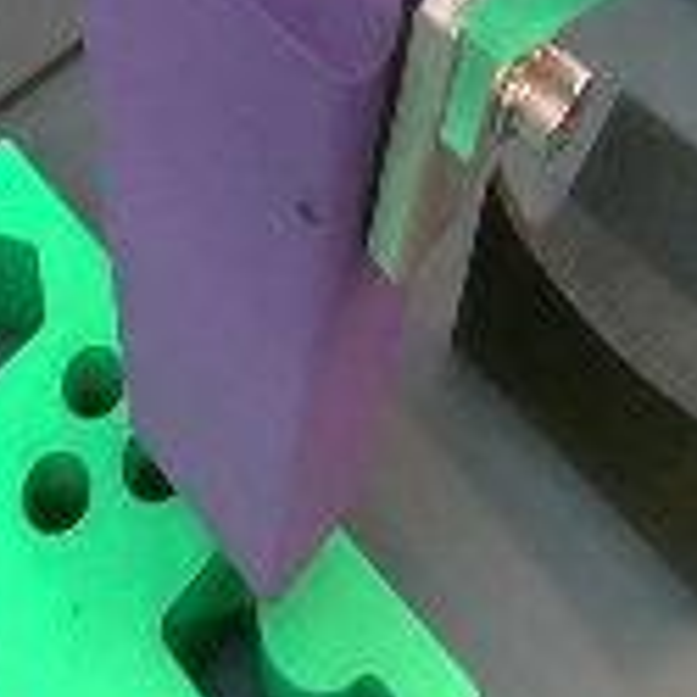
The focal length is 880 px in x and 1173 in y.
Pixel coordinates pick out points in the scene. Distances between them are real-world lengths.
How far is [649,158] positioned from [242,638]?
0.221m

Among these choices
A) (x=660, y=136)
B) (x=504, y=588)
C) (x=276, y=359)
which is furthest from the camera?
(x=660, y=136)

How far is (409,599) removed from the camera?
318 millimetres

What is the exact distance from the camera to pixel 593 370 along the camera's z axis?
31.4 centimetres

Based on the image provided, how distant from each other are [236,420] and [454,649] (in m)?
0.154

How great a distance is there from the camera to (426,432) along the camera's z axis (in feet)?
1.141

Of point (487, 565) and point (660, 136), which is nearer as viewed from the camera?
point (487, 565)

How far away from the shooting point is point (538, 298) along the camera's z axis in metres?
0.317

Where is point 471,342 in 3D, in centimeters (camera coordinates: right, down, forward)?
(4.7, -0.2, 35.9)

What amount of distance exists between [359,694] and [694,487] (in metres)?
0.123

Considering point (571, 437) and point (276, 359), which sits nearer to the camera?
point (276, 359)

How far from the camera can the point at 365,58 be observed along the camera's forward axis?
0.366ft

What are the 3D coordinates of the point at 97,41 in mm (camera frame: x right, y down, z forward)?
(-44, -41, 148)

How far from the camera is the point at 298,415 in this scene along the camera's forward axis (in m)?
0.166

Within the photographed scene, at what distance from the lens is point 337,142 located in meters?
0.117

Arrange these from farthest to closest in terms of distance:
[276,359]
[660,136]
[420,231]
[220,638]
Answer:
[660,136]
[220,638]
[276,359]
[420,231]

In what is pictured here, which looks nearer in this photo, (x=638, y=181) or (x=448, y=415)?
(x=448, y=415)

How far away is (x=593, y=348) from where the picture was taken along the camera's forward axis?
1.012 feet

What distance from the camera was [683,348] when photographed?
1.200ft

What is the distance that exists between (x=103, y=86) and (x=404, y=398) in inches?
8.49

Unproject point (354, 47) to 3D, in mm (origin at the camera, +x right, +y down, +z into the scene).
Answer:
(1, -29, 112)

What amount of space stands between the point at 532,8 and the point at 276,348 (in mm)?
70

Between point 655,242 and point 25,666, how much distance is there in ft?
0.903
